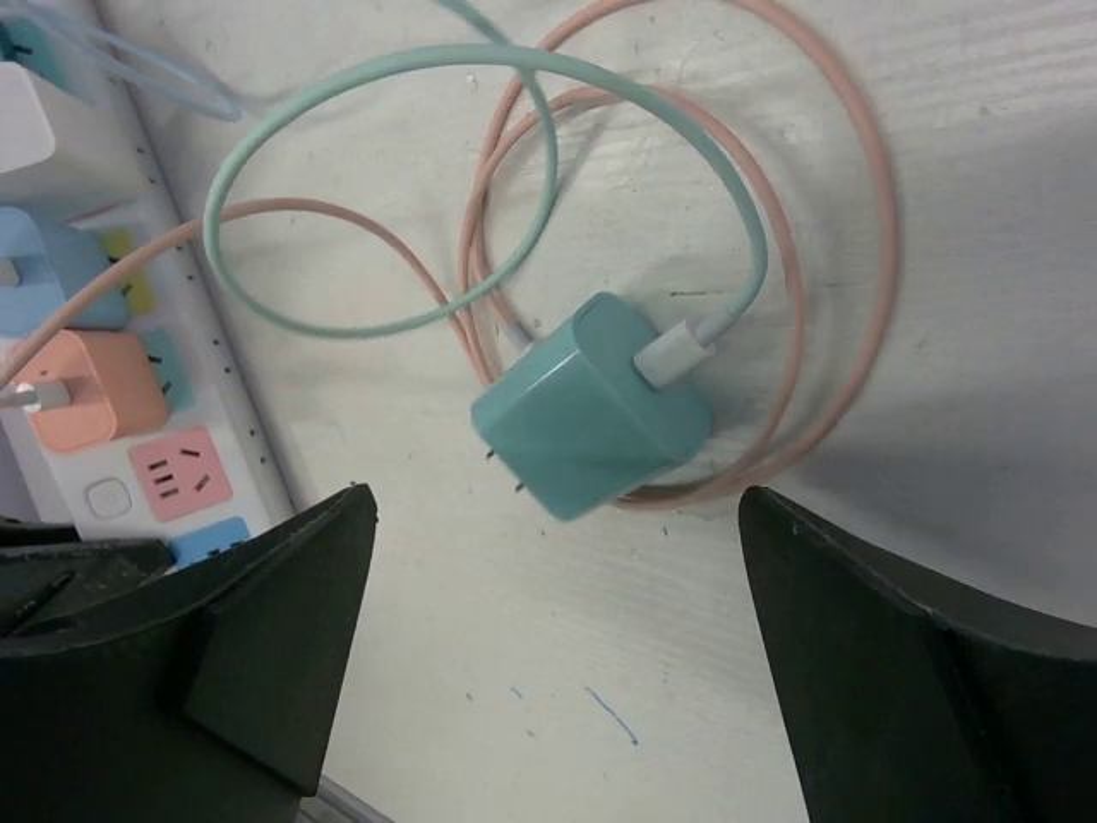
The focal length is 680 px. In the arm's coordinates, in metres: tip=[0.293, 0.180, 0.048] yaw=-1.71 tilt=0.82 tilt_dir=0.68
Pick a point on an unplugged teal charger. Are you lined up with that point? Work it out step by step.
Unplugged teal charger: at (592, 408)
Where the gripper would land if lowered straight down: (589, 484)
Offset right in the image ≈ 0.001 m
Offset up in the image ≈ 0.019 m
Image right, in the arm's axes = (cos(yaw), sin(yaw)) = (cos(-1.71), sin(-1.71)) = (-0.139, -0.990)
Image up, in the arm's axes = (-sin(yaw), cos(yaw)) = (0.990, -0.139)
Move = offset right × image right + offset up × image up = 0.001 × (-0.139, -0.990) + 0.019 × (0.990, -0.139) = (0.019, -0.004) m
Goal = tip + move = (0.293, 0.180) + (0.019, -0.004) = (0.312, 0.176) m
Length of the move = √(0.019² + (-0.004)²) = 0.019 m
Lined up (within 0.02 m)? 0.019 < 0.02, so yes
